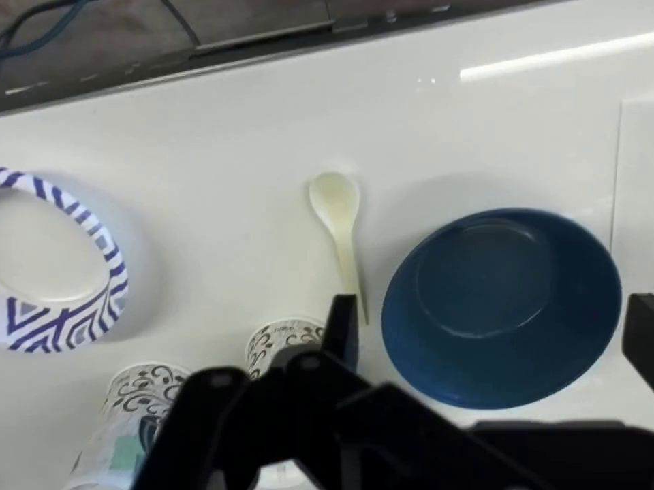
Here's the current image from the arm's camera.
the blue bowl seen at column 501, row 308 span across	173 mm
